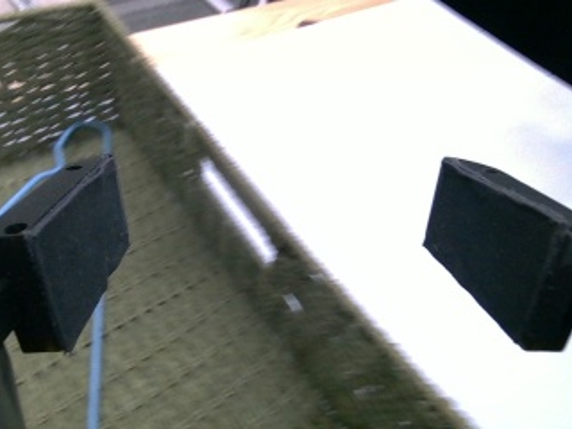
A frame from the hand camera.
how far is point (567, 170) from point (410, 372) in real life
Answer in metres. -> 0.447 metres or so.
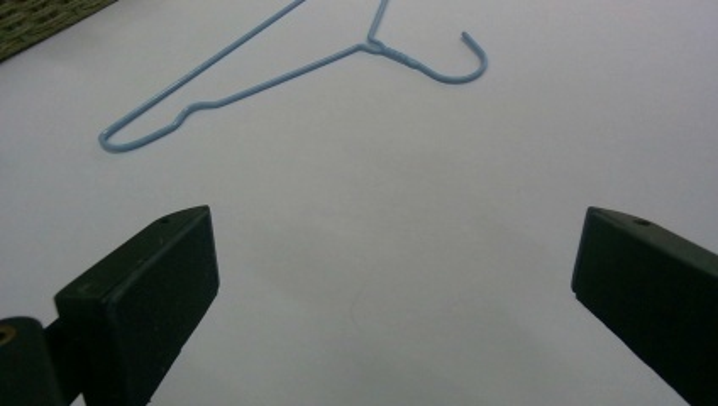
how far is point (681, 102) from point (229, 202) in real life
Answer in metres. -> 0.306 metres or so.
